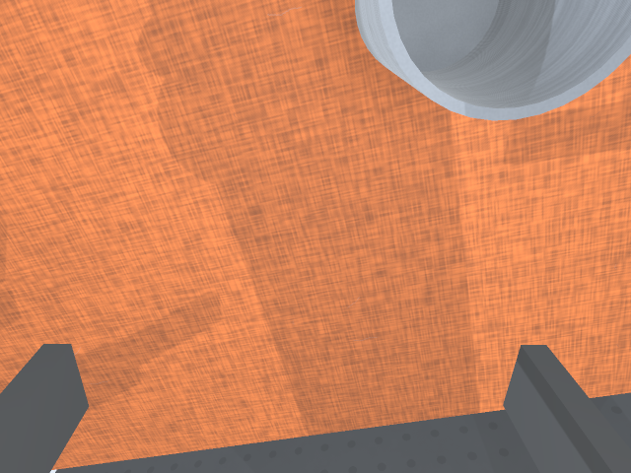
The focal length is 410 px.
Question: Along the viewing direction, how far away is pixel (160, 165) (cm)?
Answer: 22.4 cm

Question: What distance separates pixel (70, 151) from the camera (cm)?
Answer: 22.2 cm

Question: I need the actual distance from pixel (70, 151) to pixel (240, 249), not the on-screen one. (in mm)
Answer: 105 mm

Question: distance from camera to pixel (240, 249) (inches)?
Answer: 9.7 in

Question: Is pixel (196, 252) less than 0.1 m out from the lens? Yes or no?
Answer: no

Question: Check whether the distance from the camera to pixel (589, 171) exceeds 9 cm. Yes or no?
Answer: yes

